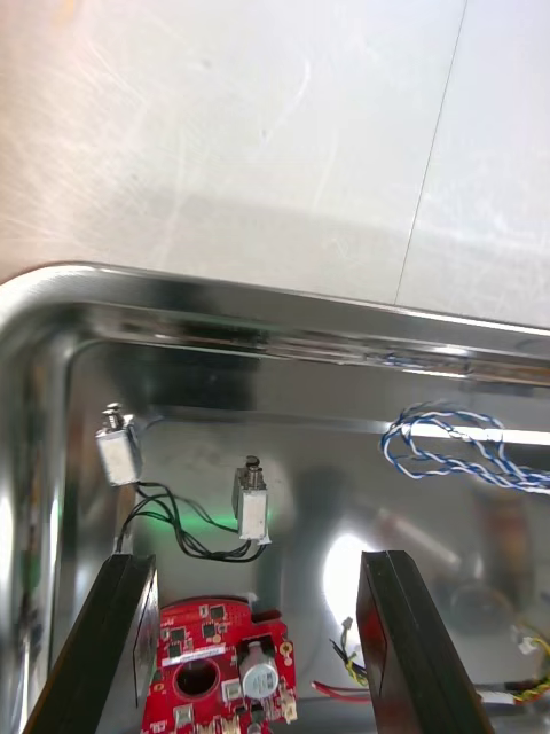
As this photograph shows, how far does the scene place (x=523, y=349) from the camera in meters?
0.169

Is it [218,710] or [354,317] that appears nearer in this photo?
[354,317]

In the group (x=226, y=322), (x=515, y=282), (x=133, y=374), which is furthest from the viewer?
(x=515, y=282)

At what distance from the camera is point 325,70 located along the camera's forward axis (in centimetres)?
16.1

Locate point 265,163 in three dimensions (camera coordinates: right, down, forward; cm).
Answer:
(0.0, -7.1, 16.5)

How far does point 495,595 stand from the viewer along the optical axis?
0.778 ft

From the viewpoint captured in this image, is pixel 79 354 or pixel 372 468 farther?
pixel 372 468

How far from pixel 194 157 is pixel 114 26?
47 millimetres

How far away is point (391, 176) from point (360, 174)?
1.3 cm

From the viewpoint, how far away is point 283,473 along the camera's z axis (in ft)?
0.638

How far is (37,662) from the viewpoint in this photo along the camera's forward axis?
188mm

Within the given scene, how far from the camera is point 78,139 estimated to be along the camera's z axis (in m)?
0.152

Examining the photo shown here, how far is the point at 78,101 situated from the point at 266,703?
0.260m

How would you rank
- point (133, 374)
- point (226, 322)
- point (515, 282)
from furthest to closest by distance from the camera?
point (515, 282) → point (133, 374) → point (226, 322)

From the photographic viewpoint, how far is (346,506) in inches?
8.07

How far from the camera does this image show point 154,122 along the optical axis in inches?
6.11

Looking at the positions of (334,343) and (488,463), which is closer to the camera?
(334,343)

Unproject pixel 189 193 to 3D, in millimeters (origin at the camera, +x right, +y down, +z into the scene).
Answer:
(-27, -59, 163)

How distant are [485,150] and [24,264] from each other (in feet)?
0.600

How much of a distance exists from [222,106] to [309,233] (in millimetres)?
55

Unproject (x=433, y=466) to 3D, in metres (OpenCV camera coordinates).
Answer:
(0.079, 0.051, 0.210)

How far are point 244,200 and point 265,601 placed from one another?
17.7cm

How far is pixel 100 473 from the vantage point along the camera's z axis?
0.178 m
